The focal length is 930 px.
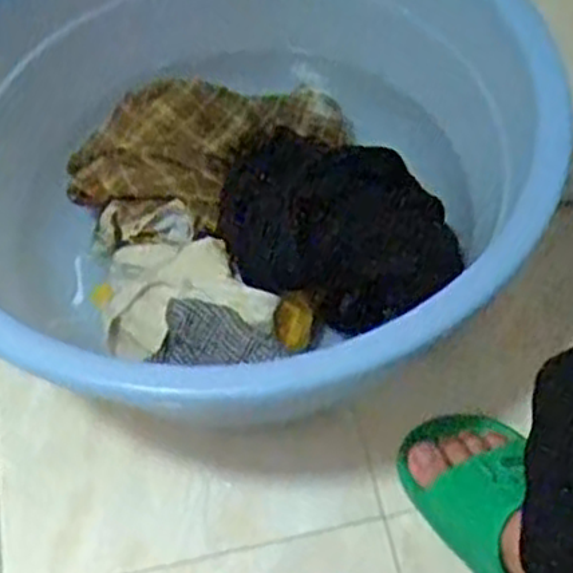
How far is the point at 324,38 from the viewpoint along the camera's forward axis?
34.38 inches

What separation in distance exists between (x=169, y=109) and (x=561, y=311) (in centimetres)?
38.1

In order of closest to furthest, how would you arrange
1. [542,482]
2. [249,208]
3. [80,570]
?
1. [542,482]
2. [80,570]
3. [249,208]

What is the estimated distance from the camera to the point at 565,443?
636mm

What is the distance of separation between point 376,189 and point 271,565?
322 millimetres

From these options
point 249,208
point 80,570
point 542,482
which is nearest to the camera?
point 542,482

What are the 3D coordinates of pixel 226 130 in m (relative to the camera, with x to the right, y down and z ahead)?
(-0.051, -0.134, 0.816)

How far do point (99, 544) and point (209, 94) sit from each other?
0.384 m

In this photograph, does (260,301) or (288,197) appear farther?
(288,197)

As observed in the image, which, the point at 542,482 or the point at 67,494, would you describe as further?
the point at 67,494

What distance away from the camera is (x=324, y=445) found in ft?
2.482

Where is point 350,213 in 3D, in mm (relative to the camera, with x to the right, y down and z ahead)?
(54, -62, 797)

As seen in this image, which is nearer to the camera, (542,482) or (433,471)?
(542,482)

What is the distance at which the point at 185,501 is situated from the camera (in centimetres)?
73.0

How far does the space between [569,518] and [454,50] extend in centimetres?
39.5

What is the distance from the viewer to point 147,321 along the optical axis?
746 mm

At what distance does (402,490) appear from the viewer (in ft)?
2.391

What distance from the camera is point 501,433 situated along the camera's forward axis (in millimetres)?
732

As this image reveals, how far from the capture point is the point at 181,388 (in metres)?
0.579

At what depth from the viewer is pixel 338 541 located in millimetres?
715

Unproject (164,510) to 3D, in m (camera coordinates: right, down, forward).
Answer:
(-0.096, 0.175, 0.728)

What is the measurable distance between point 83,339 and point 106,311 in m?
0.037

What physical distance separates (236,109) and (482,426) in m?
0.342
